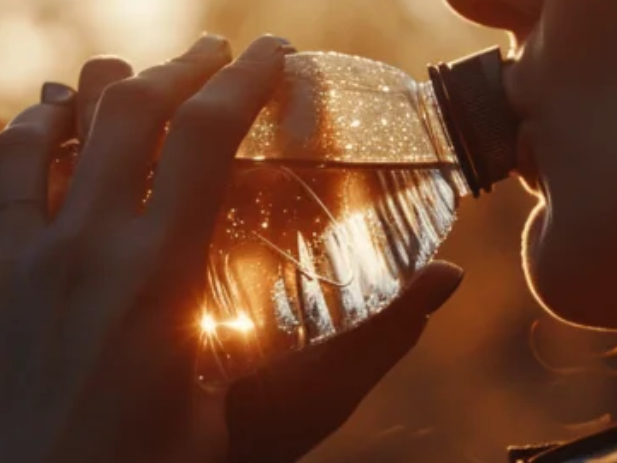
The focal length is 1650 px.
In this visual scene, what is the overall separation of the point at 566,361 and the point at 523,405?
805 cm

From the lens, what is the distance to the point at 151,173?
6.66ft

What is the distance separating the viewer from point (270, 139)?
218cm

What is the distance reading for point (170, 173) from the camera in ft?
5.76

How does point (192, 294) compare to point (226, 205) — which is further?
point (226, 205)

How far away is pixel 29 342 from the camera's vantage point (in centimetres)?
168

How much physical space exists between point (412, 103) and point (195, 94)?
0.50 metres

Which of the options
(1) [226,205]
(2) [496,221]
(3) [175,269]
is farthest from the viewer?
(2) [496,221]

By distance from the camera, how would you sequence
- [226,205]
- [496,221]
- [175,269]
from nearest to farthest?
[175,269] → [226,205] → [496,221]

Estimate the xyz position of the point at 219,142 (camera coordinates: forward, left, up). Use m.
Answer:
(1.78, 0.09, 0.10)

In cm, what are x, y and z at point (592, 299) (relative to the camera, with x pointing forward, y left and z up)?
(172, -30, -7)

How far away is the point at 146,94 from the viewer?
6.01 feet

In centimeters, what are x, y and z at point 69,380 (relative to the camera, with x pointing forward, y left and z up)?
(167, 24, -15)

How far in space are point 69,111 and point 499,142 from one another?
509mm

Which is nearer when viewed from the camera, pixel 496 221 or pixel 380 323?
pixel 380 323

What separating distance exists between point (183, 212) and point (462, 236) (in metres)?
8.12

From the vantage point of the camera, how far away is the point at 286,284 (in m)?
2.30

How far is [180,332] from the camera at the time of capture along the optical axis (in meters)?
1.74

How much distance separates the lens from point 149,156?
5.93ft

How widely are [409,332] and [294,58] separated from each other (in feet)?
1.42

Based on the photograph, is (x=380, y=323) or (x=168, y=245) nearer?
(x=168, y=245)

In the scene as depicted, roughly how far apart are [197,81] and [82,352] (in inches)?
14.7

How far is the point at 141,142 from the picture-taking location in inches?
70.8
